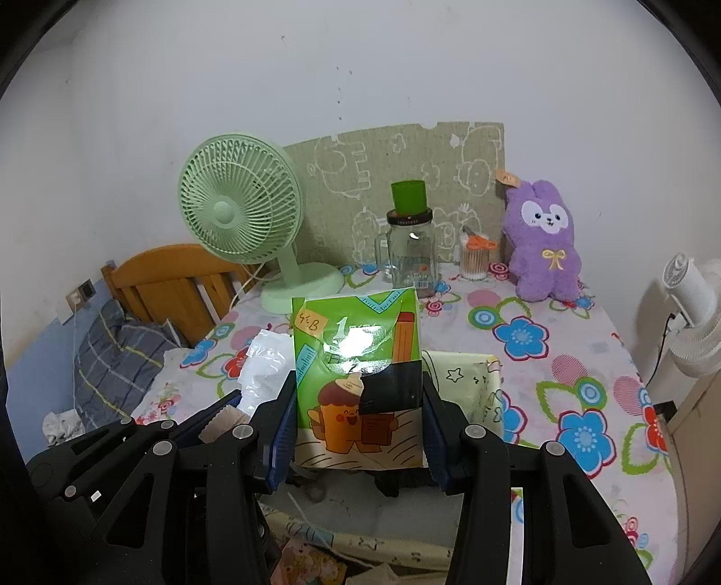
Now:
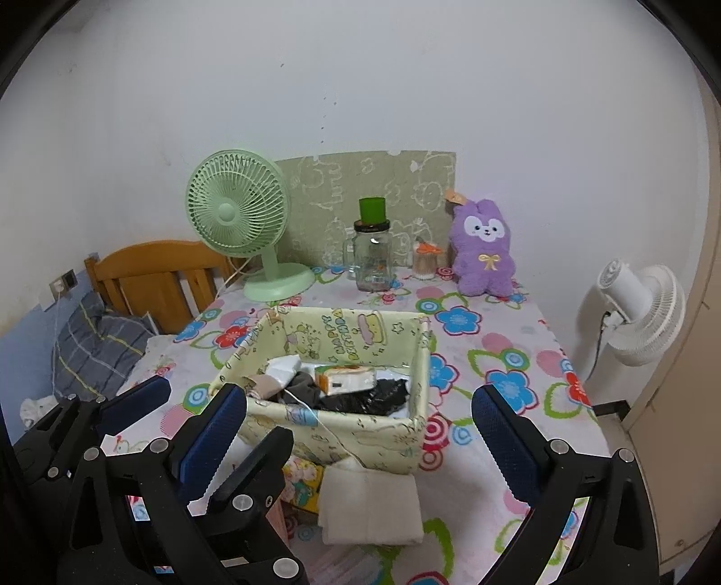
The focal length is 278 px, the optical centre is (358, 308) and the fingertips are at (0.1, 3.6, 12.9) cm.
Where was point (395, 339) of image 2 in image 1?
[450, 388]
